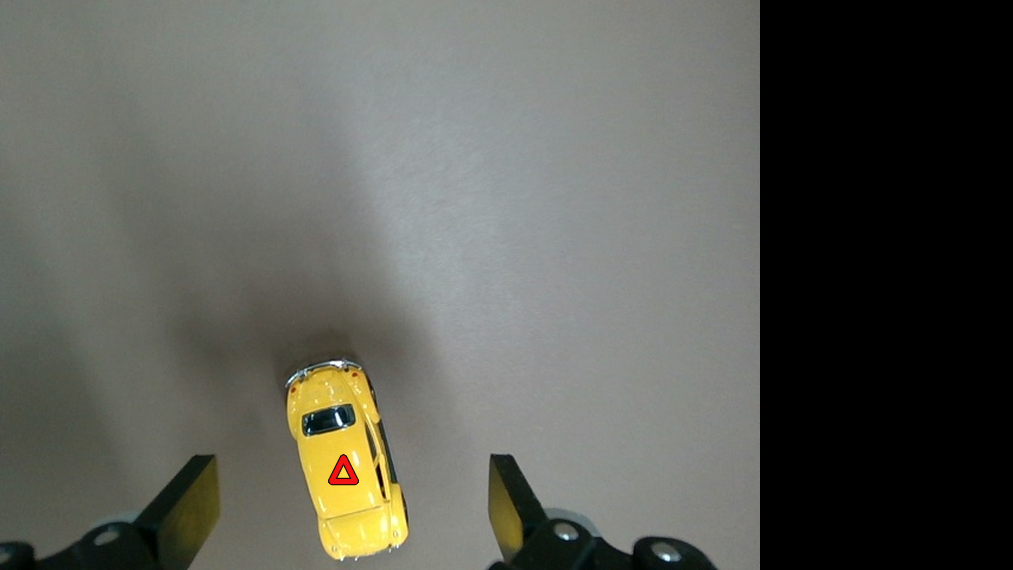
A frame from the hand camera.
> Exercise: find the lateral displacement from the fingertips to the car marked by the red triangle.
Left 10 millimeters.
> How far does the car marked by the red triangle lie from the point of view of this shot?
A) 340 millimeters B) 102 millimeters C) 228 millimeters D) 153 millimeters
C) 228 millimeters
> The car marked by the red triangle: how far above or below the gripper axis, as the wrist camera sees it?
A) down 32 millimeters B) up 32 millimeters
A) down 32 millimeters
